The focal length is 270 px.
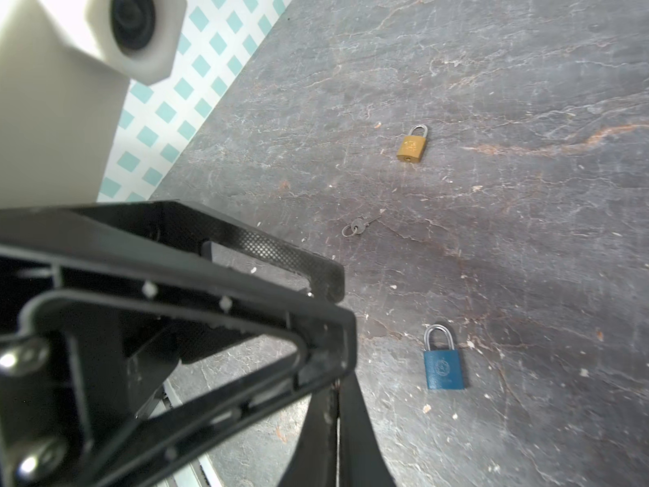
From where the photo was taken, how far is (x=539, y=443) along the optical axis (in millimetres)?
166

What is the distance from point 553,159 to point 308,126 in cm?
29.1

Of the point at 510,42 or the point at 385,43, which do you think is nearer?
the point at 510,42

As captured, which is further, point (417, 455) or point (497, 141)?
point (497, 141)

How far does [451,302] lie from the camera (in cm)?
21.8

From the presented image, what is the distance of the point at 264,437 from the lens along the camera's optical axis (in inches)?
9.96

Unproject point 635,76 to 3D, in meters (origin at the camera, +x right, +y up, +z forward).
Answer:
(0.258, 0.129, 0.208)

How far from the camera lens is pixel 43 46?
7.0 cm

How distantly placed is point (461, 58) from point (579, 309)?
0.271 m

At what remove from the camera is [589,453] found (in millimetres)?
154

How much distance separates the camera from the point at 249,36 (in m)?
0.624

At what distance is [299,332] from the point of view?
2.77 inches

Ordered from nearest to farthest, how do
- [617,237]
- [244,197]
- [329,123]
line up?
[617,237], [329,123], [244,197]

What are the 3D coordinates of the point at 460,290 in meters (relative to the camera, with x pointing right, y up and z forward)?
(0.111, -0.035, 0.217)

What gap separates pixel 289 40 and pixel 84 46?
21.36 inches

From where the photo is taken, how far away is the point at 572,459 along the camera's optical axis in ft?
0.514

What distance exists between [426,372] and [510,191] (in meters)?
0.157
